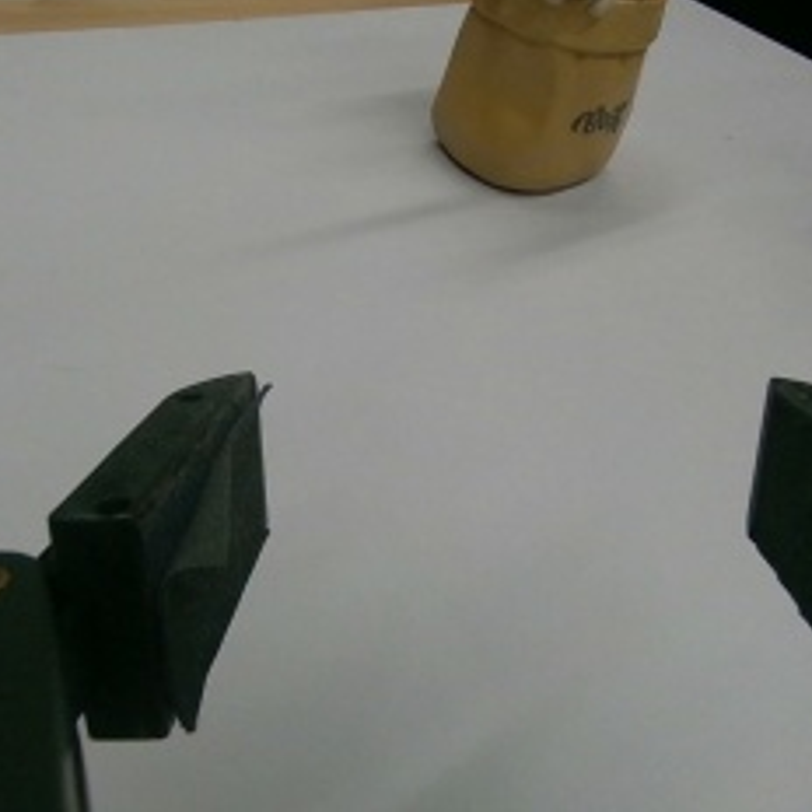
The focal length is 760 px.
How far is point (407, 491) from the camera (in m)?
0.195
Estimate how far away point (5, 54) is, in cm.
32.0
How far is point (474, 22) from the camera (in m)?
0.293
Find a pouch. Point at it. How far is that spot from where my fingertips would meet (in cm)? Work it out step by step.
Where the fingertips would meet: pixel (499, 443), depth: about 11.4 cm
Pouch: pixel (547, 82), depth: about 28.4 cm
Ahead = object depth - fingertip depth = 28.4 - 11.4 = 17.0 cm
Right of the fingertips: about 3.3 cm
Down from the fingertips: about -12.4 cm
Straight-line distance = sqrt(ahead^2 + right^2 + down^2) = sqrt(17.0^2 + 3.3^2 + (-12.4)^2) = 21.3 cm
